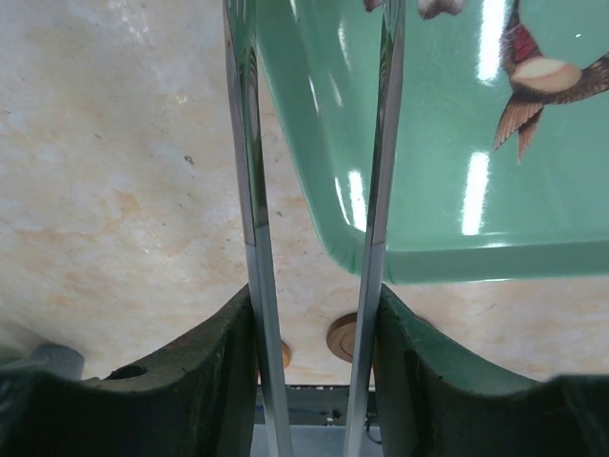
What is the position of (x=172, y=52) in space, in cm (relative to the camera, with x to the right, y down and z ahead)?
(-5.3, -7.0, 16.8)

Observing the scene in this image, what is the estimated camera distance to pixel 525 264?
8.75 inches

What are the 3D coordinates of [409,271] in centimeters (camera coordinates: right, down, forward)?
(6.2, 2.5, 23.8)

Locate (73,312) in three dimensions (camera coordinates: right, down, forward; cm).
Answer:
(-19.6, 7.2, 36.0)

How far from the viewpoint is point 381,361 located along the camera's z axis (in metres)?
0.105

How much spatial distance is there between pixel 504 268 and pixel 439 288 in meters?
0.055

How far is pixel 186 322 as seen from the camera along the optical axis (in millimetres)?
351

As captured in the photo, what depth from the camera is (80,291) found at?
1.081ft

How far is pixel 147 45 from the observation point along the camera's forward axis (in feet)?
0.549

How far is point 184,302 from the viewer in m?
0.324

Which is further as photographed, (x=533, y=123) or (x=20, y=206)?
(x=20, y=206)

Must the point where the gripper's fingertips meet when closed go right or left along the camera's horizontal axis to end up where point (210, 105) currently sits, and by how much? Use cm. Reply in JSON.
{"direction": "left", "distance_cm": 4.7}

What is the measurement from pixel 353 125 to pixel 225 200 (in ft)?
0.289

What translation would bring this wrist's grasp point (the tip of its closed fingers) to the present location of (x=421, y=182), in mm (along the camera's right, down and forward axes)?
(52, -44, 51)

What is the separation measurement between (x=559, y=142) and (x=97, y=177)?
230 millimetres

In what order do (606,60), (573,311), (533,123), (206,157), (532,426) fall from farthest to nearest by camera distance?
(573,311), (206,157), (533,123), (606,60), (532,426)

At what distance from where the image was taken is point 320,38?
152 mm

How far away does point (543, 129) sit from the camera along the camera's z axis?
16.8 centimetres

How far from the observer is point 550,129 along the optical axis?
0.549 feet

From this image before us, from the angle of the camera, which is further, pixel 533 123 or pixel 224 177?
pixel 224 177

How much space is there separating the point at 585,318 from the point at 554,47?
0.221m

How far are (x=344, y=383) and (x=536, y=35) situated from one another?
0.361 metres

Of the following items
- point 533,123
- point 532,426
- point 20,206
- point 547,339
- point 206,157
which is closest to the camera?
point 532,426

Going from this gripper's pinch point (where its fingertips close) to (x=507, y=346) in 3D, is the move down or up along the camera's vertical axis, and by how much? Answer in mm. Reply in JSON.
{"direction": "down", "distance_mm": 74}

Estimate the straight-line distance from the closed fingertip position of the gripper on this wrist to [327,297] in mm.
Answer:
151

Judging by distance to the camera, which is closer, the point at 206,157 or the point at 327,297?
the point at 206,157

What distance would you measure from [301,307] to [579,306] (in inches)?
7.75
